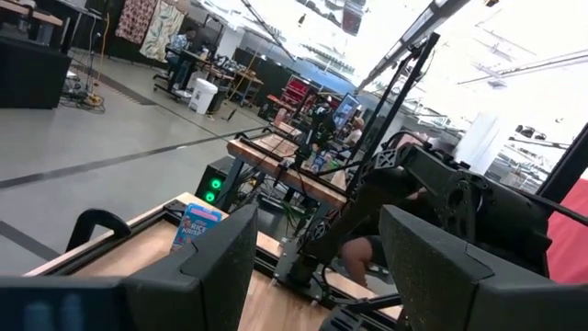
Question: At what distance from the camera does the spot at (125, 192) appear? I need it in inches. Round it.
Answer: Roughly 94 inches.

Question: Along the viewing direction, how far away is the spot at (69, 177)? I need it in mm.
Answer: Somewhere near 2211 millimeters.

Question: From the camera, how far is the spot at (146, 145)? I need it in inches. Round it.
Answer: 134 inches or so.

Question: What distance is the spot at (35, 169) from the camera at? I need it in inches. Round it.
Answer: I'd say 83 inches.

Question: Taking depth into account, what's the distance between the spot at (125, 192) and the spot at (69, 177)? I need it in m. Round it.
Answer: Somewhere around 0.39 meters.

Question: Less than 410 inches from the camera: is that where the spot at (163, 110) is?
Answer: yes

